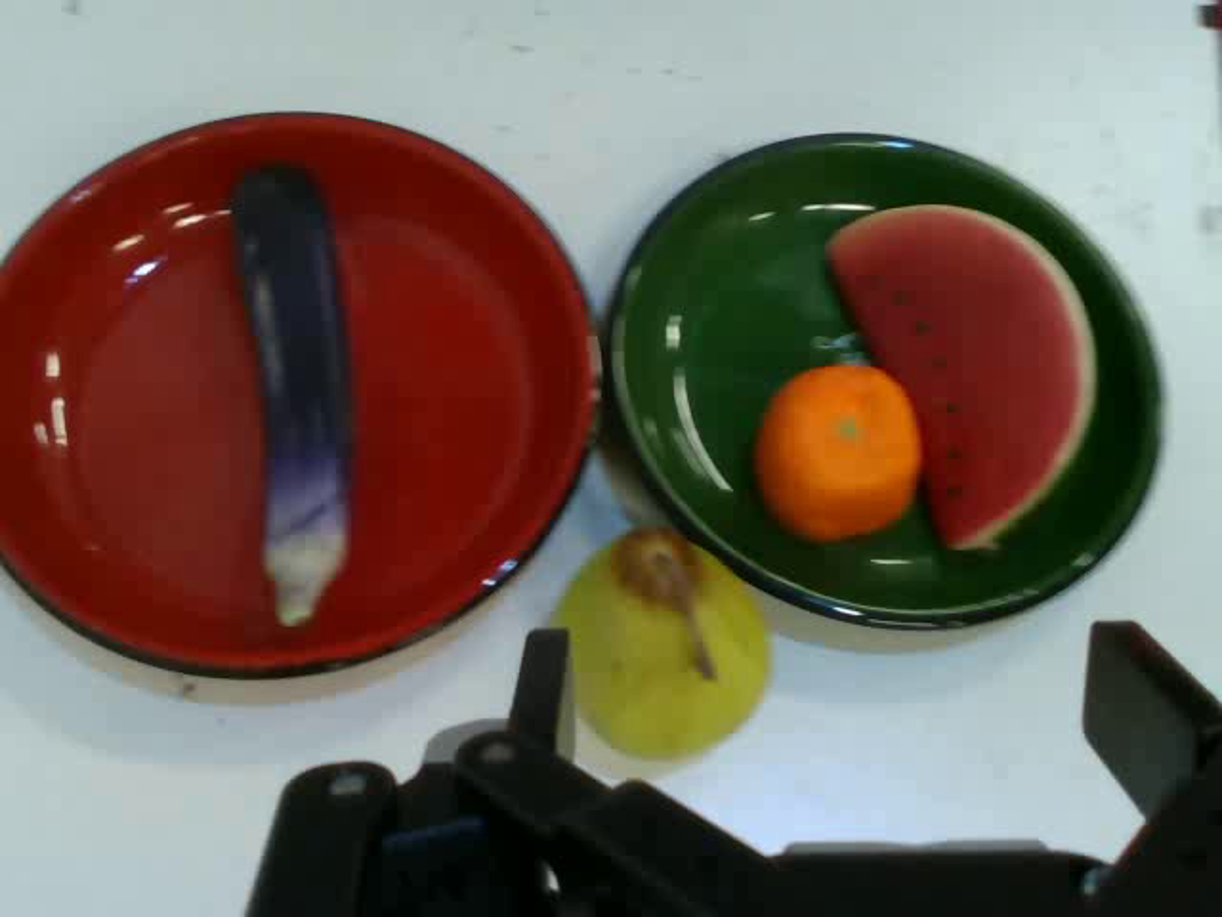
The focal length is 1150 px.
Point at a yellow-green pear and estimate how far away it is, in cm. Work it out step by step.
Location: (663, 650)
Edge pixels: (580, 569), (738, 727)
Size in the image = sqrt((738 - 580)^2 + (727 - 569)^2) = 223 px
True size ≈ 7.5 cm
Depth = focal length * true size / size in the image = 1150 * 7.5 / 223 = 38.7 cm
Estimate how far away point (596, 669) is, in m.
0.38
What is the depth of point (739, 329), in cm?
49.9
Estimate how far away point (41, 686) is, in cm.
42.6
